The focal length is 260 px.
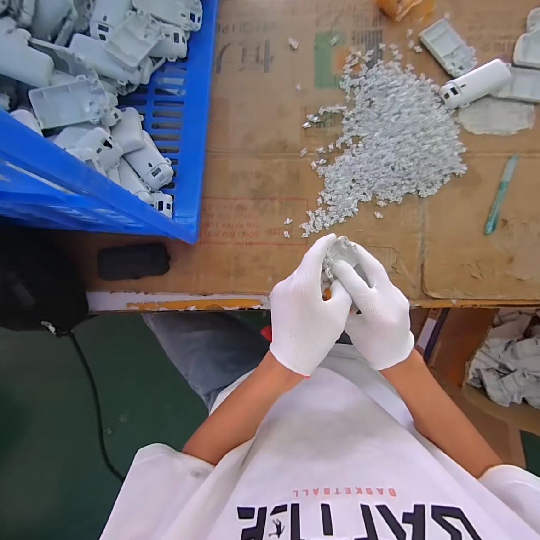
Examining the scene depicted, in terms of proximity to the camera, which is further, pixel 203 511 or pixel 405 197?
pixel 405 197

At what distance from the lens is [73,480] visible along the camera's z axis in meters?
1.246

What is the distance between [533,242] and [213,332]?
56.7 centimetres

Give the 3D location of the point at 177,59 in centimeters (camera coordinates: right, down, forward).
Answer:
(-14.6, -33.4, 40.7)

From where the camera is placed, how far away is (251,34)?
1.444ft

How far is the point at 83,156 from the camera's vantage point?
12.71 inches

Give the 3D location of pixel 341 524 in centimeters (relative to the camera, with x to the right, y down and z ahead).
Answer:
(5.7, 20.2, 20.5)

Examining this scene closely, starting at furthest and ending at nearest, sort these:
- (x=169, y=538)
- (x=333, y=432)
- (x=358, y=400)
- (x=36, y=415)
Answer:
1. (x=36, y=415)
2. (x=358, y=400)
3. (x=333, y=432)
4. (x=169, y=538)

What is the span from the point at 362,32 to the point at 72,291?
62.9cm

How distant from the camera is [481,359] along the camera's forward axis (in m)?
0.661

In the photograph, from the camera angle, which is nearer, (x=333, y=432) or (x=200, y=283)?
(x=333, y=432)

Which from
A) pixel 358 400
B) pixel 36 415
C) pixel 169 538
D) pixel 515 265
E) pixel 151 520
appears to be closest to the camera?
pixel 169 538

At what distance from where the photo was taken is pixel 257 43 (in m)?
0.438

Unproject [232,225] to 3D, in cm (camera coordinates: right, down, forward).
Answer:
(-6.2, -7.4, 42.6)

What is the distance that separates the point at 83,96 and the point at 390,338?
1.591 ft

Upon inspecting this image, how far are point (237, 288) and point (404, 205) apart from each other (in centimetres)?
29.8

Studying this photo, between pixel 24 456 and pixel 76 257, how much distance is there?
154.8 cm

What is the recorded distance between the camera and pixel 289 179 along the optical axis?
16.70 inches

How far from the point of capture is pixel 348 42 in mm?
427

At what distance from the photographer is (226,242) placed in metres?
0.425

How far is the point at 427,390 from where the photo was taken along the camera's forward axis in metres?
0.302

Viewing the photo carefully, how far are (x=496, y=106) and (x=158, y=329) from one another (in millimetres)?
741

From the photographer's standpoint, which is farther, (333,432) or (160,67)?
(160,67)
